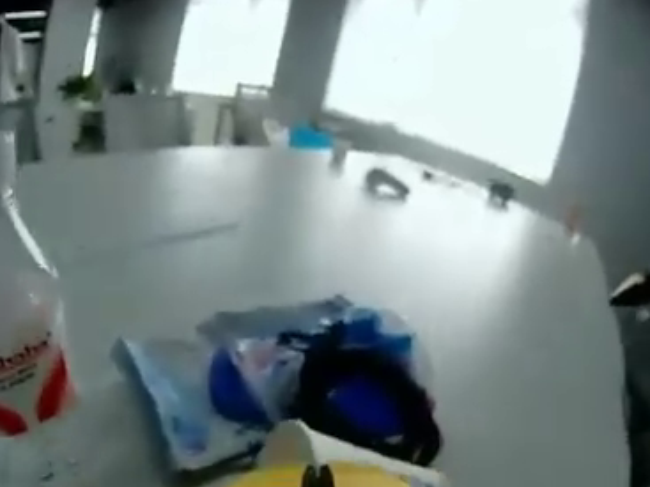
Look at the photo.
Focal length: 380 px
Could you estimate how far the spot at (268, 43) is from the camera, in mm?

3095 millimetres

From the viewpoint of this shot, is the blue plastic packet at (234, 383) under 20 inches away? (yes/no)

yes

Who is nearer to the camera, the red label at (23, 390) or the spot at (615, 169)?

the red label at (23, 390)

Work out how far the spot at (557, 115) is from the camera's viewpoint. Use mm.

1882 millimetres

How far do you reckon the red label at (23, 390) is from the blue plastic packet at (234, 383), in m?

0.148 metres

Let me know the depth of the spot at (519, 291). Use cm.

56.5 centimetres

